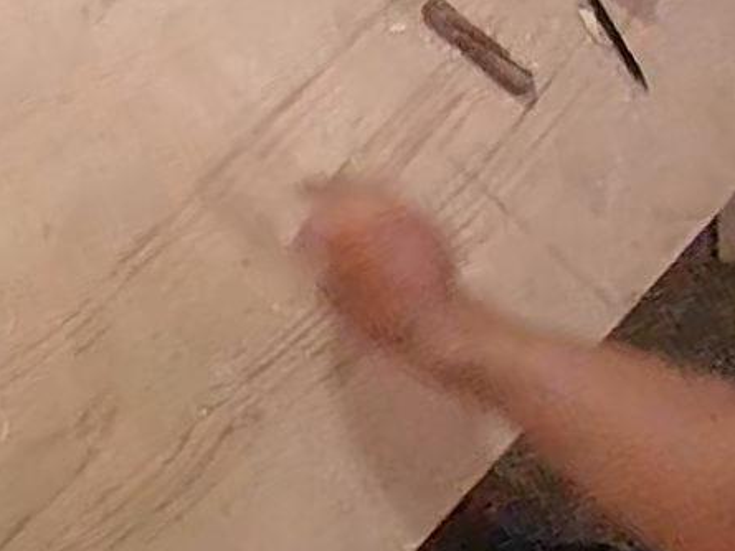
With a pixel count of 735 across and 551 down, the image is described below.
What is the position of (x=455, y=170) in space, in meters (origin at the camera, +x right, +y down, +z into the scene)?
(0.066, -0.079, 0.742)

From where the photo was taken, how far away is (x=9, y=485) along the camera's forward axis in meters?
0.634

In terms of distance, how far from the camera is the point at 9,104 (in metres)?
0.703

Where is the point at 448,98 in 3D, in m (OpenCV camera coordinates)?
(0.062, -0.136, 0.750)

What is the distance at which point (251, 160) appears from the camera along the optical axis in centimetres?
70.9

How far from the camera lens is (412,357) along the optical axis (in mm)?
581

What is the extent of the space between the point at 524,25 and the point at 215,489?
0.423 meters

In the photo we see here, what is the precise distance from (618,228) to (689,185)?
2.58 inches

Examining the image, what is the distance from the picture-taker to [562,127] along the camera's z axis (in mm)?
757

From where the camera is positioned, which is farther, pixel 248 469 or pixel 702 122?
pixel 702 122

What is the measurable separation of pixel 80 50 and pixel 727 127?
0.504 metres

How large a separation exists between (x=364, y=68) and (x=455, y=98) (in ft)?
0.244

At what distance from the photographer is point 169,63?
728 mm

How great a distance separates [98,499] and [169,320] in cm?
13.1

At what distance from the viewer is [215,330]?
0.687m

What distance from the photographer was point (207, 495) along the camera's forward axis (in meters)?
0.662

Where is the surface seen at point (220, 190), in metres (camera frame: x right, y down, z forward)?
(-0.107, -0.062, 0.705)

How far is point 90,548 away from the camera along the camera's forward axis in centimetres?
63.8

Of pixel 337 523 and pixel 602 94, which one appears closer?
pixel 337 523

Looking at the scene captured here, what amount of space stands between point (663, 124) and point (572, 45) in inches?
3.67

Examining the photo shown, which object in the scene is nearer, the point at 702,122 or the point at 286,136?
the point at 286,136
